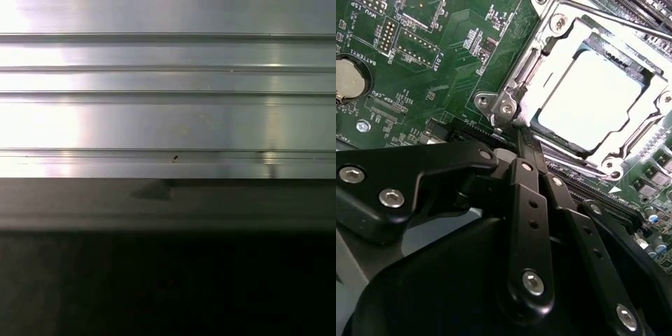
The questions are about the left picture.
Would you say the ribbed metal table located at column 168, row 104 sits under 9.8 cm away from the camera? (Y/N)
N.
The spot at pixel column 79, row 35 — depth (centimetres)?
Around 18.9 cm.
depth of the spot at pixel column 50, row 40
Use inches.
Around 7.5 in.
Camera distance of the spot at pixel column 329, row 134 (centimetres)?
Around 20.8 cm.
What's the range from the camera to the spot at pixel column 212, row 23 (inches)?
Around 7.4 in.
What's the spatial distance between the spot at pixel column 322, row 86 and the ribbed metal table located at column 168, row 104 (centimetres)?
Around 11.2 cm.
